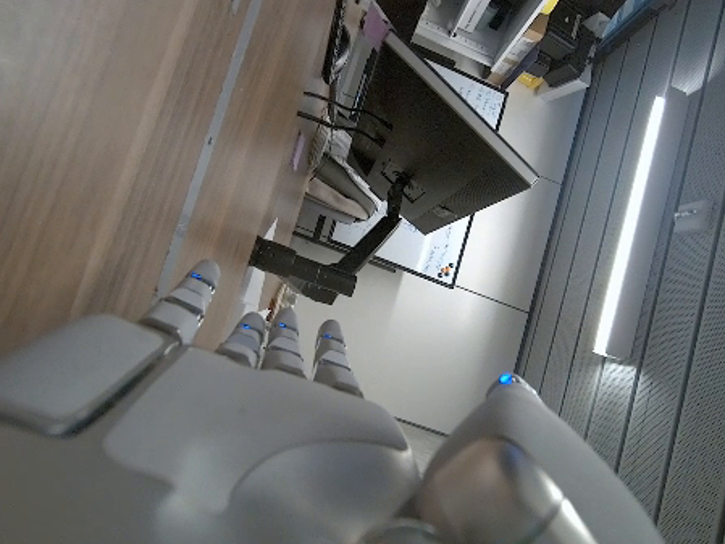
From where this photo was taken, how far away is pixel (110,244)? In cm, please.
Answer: 17.9 centimetres
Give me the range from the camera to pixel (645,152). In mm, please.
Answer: 1725 millimetres
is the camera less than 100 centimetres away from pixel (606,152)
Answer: No
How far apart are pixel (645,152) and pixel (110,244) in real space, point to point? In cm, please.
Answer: 218.2 centimetres
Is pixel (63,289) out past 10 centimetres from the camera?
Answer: Yes
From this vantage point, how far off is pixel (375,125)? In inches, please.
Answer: 33.6 inches
